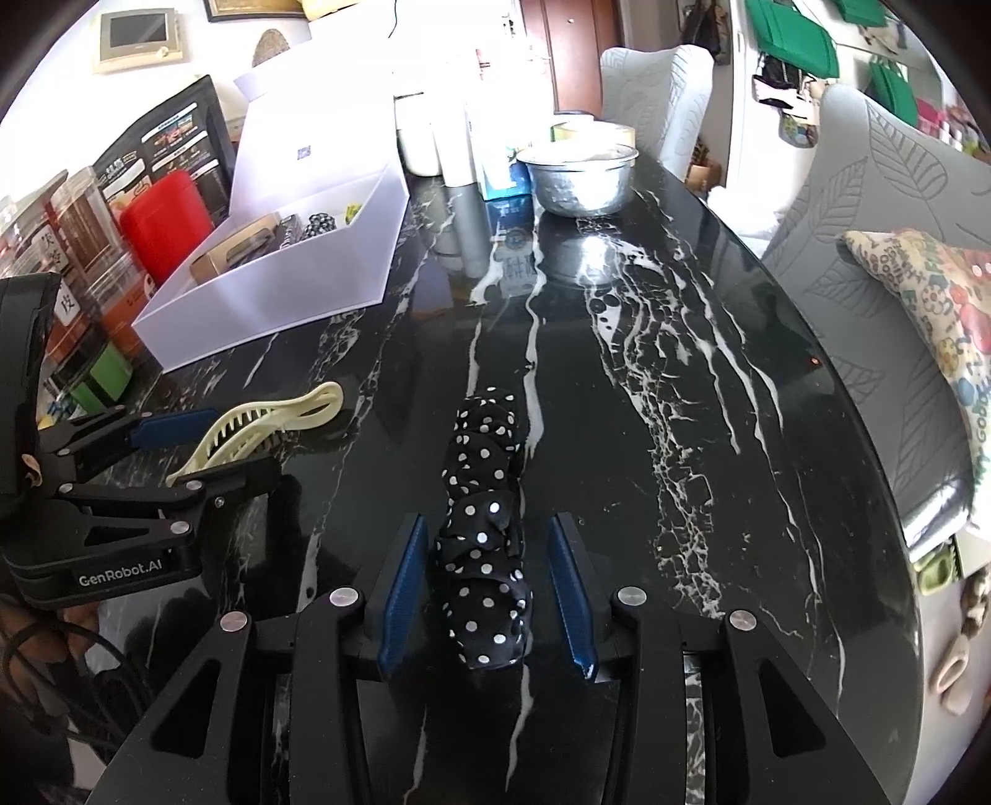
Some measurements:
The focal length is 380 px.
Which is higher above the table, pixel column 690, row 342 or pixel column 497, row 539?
pixel column 497, row 539
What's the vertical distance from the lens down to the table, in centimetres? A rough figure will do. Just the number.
13
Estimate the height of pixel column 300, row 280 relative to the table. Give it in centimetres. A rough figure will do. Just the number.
3
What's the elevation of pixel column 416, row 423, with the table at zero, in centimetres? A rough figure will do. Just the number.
0
